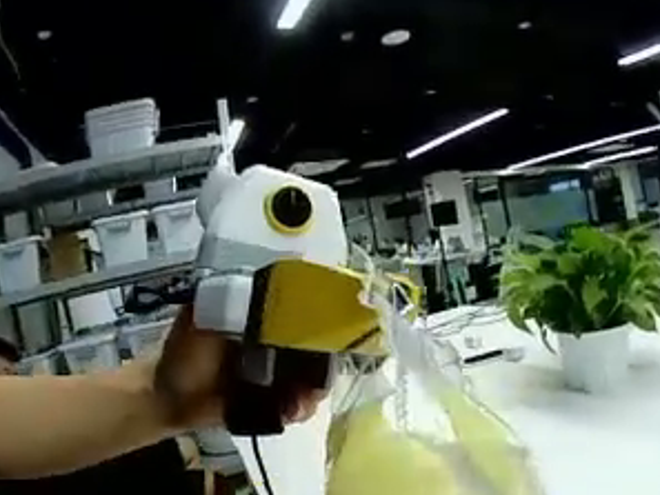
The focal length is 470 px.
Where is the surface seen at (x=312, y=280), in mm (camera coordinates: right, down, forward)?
(-5, 9, 134)

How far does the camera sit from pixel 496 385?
0.930 m

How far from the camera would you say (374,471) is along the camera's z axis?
75 millimetres

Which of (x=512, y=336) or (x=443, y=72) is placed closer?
(x=512, y=336)

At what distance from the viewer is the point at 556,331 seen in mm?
780

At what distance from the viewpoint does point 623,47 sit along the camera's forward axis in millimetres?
3338

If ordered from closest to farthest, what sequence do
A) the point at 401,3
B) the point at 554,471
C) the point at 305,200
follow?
the point at 305,200
the point at 554,471
the point at 401,3

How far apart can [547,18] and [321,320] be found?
3.800m

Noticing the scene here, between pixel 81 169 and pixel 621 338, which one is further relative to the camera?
pixel 81 169

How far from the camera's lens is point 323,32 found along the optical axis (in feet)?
10.482

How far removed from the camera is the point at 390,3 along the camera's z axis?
2.882 metres

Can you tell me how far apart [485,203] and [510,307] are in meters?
4.876

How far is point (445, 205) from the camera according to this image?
18.449 ft

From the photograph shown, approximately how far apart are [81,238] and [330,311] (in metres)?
2.395

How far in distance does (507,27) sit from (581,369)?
3293mm

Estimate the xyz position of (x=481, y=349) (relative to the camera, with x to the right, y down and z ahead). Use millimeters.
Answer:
(417, 283, 1231)

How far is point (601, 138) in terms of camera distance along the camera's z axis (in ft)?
16.154

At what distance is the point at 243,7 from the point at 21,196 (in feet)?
5.659

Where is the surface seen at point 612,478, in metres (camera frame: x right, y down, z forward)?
(0.353, 0.293, 0.464)

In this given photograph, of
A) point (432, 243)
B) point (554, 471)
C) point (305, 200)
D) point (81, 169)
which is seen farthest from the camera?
point (432, 243)

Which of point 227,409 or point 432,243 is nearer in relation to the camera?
point 227,409

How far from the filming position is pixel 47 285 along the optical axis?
1.928m

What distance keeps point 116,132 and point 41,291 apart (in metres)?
0.897
